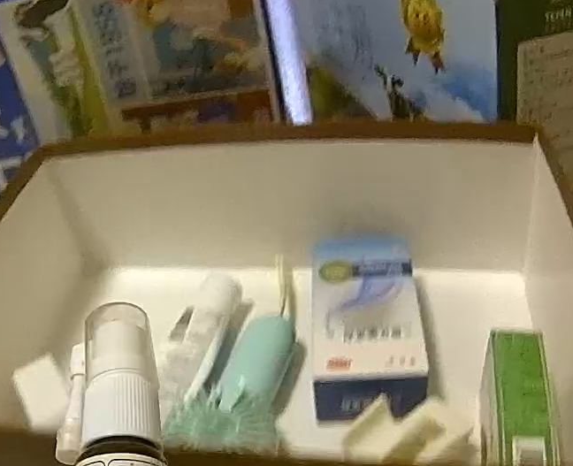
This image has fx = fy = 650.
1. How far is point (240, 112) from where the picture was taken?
47.6 centimeters
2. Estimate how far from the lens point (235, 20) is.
43.4 centimeters
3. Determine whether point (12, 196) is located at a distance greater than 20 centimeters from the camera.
yes
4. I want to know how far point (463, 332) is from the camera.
41.8 centimeters
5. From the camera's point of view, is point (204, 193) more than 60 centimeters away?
no
